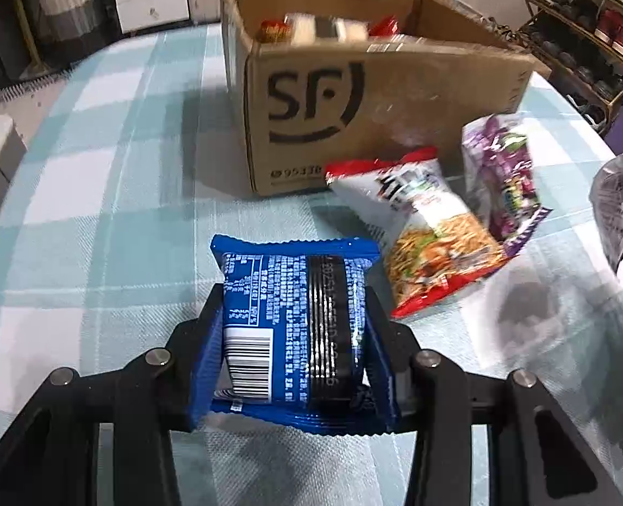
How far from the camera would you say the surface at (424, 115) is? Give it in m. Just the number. 0.188
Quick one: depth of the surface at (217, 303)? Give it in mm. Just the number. 102
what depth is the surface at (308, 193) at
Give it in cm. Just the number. 22.5
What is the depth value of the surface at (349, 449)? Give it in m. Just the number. 0.143
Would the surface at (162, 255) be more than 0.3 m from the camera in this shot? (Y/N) N
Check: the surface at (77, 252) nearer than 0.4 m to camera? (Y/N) Y
